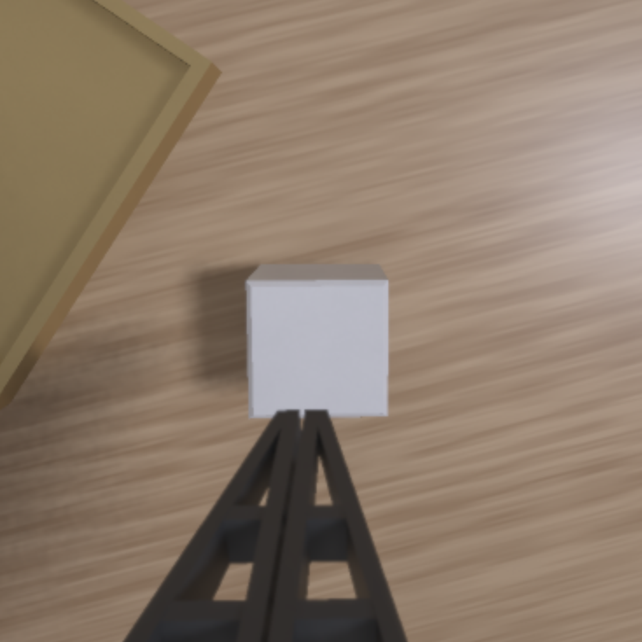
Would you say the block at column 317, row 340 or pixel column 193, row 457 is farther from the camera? pixel column 193, row 457
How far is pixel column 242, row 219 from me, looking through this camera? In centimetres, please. 15.8 cm
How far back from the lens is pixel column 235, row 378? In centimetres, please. 16.7 cm
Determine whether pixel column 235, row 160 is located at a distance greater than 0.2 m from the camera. no
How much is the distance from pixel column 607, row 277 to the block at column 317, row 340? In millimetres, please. 79 mm
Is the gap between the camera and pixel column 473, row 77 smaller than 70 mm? no
